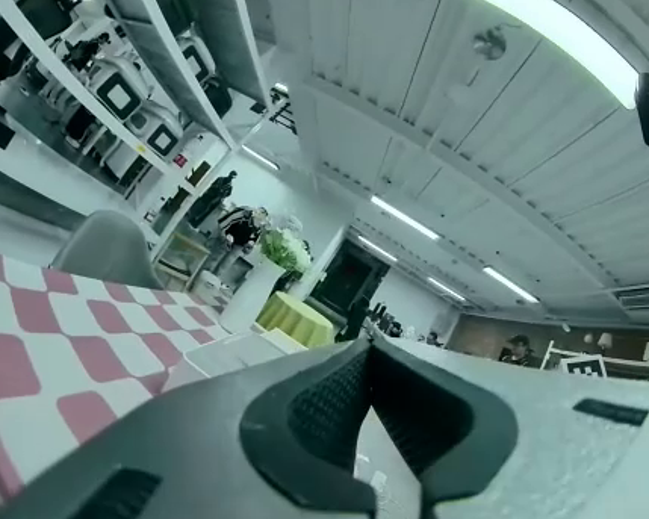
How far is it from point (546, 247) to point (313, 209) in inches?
180.71

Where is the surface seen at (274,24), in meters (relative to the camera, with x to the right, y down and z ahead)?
(-0.631, -2.332, 1.639)

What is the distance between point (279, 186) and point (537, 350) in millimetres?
6697

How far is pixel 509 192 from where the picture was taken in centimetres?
197.4

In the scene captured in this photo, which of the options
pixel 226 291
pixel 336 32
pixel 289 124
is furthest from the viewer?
pixel 289 124

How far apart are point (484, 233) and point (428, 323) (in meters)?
2.75

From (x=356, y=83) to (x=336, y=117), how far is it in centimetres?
80.9

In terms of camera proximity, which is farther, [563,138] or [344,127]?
[344,127]

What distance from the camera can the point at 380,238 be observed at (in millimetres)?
5408

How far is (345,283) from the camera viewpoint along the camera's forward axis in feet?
18.70

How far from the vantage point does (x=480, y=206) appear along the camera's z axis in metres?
2.62

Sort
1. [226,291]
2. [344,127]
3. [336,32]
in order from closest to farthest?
1. [336,32]
2. [344,127]
3. [226,291]

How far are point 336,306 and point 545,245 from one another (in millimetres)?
4517

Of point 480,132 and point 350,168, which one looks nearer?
point 480,132

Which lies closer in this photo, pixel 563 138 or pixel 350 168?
pixel 563 138

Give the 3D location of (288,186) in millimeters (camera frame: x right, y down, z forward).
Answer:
(-900, -1715, 5334)

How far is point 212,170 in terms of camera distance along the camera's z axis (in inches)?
62.03

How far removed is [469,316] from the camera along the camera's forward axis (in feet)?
15.83

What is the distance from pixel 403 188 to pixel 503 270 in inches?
102.21

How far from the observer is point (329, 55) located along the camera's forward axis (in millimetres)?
1947

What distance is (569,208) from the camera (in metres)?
1.56

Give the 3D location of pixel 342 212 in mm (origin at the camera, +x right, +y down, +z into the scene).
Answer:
(409, -1089, 5239)

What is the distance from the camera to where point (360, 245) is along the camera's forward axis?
18.925 ft
